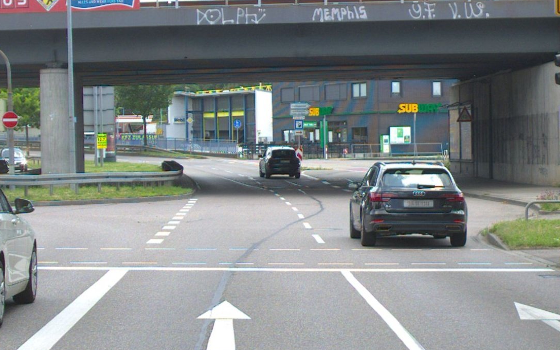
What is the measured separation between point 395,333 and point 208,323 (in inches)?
68.1

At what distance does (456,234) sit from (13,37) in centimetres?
4355

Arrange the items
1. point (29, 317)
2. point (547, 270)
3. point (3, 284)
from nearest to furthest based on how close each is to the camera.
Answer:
point (3, 284)
point (29, 317)
point (547, 270)

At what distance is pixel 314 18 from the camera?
66665 mm

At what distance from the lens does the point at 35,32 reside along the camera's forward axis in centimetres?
6999

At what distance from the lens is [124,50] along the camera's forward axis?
2741 inches

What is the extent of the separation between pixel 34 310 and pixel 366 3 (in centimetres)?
5023

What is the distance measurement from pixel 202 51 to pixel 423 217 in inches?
1640

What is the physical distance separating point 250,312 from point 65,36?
53.8 metres

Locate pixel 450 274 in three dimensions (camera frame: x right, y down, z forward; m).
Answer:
(2.21, 1.28, 22.90)

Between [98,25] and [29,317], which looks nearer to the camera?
[29,317]

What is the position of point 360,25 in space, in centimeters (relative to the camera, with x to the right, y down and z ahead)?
(313, -579, 6867)

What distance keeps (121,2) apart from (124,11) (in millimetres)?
360

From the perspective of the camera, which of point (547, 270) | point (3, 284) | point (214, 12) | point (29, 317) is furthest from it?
point (214, 12)

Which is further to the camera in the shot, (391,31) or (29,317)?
(391,31)

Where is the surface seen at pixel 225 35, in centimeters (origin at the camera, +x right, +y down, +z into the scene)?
(-213, -545, 6920)

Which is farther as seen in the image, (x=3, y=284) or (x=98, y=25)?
(x=98, y=25)

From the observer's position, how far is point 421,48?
68.5 metres

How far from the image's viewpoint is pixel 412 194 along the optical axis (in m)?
28.5

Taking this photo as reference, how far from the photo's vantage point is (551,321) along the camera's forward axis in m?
16.4

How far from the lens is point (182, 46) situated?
2731 inches

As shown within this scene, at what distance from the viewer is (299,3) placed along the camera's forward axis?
2633 inches

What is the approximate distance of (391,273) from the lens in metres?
23.1
